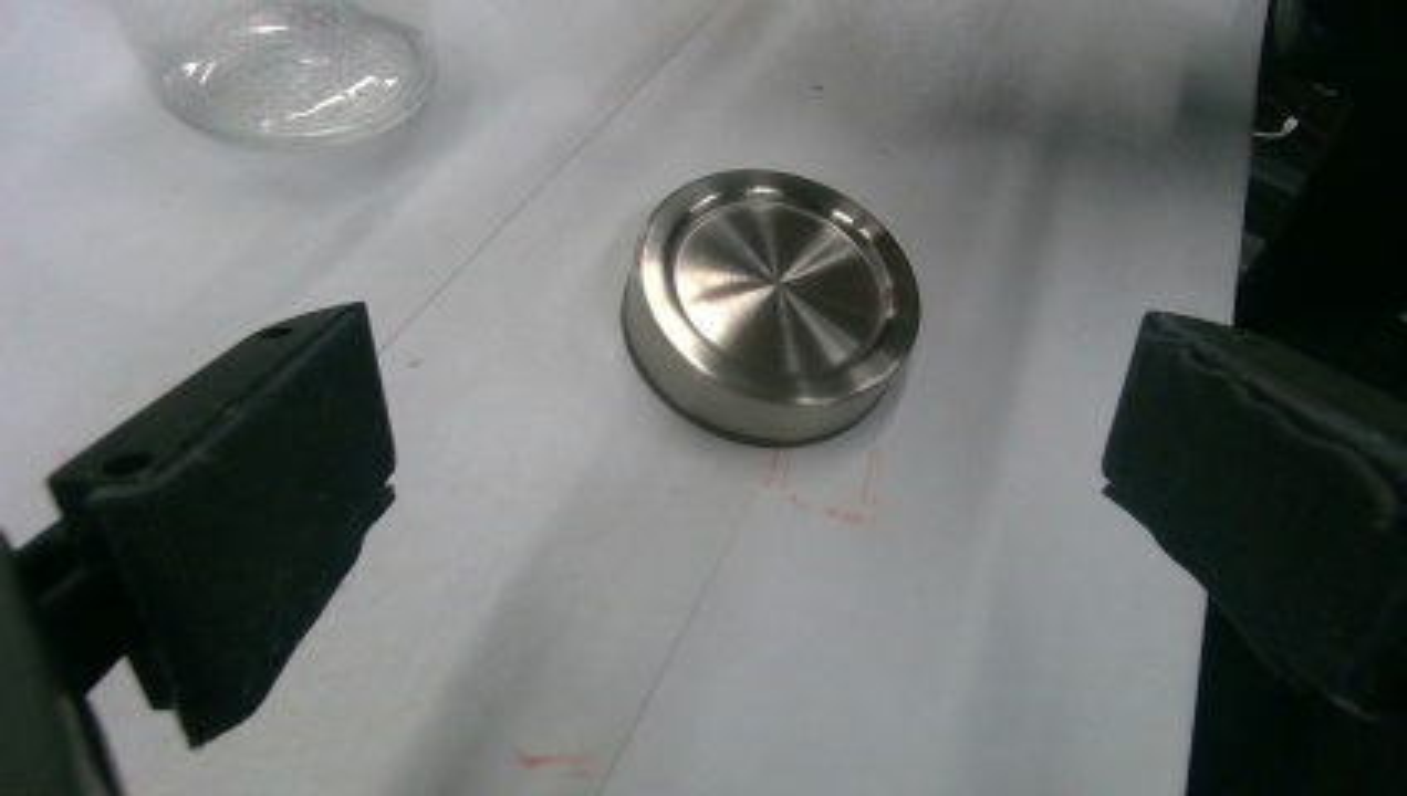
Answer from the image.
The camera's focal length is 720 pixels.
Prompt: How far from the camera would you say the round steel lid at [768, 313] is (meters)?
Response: 0.170m

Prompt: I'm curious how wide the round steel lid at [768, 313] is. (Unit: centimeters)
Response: 6.7cm

